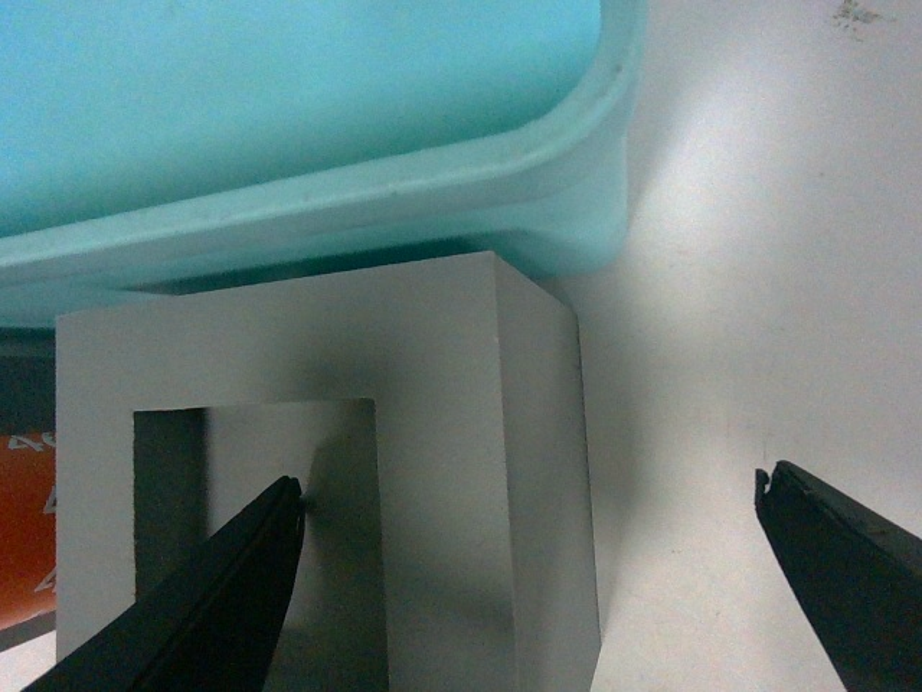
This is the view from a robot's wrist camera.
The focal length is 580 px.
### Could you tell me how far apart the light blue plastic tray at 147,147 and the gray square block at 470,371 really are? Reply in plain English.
Close to 0.190 metres.

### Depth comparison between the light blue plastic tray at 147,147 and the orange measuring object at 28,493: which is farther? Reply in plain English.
Looks like the light blue plastic tray.

